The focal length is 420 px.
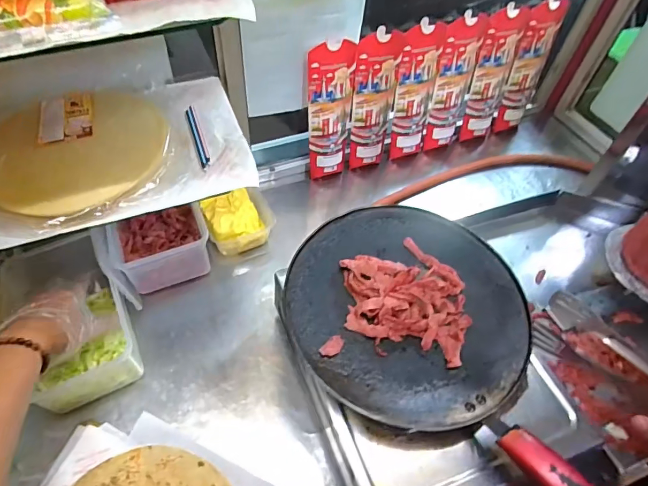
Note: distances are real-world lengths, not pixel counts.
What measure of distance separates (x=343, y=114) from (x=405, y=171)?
238 millimetres

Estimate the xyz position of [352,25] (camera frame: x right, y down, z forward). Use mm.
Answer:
(45, -359, 704)

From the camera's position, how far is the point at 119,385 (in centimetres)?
58.8

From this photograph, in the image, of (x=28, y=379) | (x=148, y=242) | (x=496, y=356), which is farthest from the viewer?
(x=148, y=242)

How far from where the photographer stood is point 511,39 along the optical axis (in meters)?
0.843

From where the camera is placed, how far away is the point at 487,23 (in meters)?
0.794

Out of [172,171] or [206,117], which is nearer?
[172,171]

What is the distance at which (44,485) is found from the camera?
516mm

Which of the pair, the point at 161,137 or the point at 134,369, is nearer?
the point at 161,137

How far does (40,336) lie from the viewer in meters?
0.454

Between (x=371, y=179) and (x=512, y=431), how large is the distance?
0.606 m

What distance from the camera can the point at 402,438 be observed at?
0.481m

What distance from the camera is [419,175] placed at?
1006 mm

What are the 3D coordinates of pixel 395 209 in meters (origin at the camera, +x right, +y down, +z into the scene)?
(0.104, -0.050, 0.634)

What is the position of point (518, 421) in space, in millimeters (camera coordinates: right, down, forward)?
(222, 206, 504)

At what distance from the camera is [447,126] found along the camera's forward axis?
0.909 metres

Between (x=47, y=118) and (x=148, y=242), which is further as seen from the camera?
(x=148, y=242)

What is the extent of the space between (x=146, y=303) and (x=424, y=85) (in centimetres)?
64.9

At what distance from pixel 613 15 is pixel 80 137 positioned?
102.2cm

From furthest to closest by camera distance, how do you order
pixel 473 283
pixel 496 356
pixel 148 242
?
pixel 148 242 > pixel 473 283 > pixel 496 356

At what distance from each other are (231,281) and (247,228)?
9.8cm

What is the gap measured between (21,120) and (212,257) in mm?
346

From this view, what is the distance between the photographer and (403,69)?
788mm
